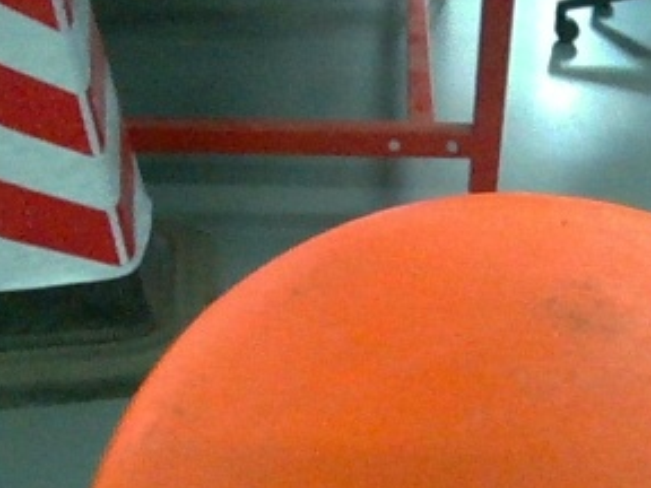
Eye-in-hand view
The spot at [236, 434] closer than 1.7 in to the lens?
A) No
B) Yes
A
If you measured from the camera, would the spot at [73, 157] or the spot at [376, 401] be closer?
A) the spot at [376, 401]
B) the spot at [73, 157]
A
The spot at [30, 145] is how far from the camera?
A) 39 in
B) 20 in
A
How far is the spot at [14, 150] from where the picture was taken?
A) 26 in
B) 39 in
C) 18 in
B
